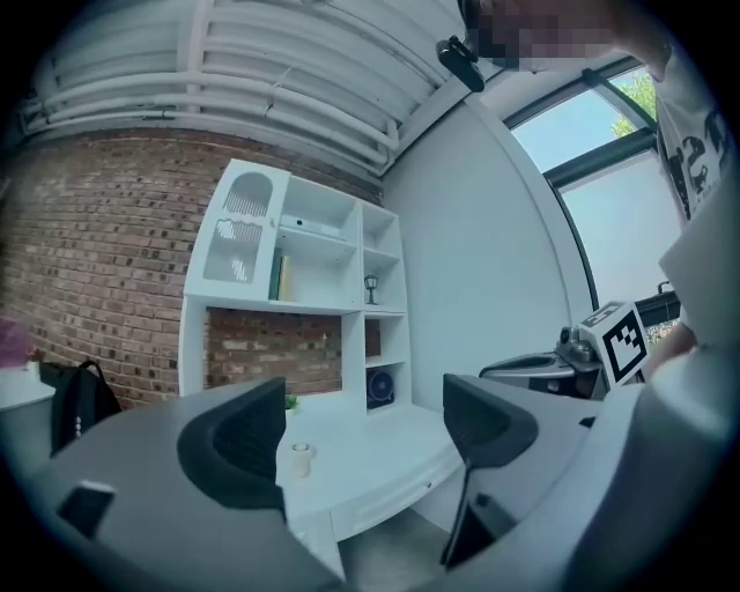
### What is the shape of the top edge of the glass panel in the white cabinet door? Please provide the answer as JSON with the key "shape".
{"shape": "arched"}

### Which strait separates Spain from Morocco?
The Strait of Gibraltar

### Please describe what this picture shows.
The picture shows a fisheye view past two dark gripper fingers of a white desk with a shelving hutch in a room with a brick wall, a white ceiling with exposed pipes, and a large window, with part of a person visible on the right.

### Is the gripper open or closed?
The gripper is open.

### What is the depth value of the spot at pixel (491,294)? No need to be exact.
approx. 805 millimetres

### which is deeper the spot at pixel (352,273) or the spot at pixel (505,375)
the spot at pixel (352,273)

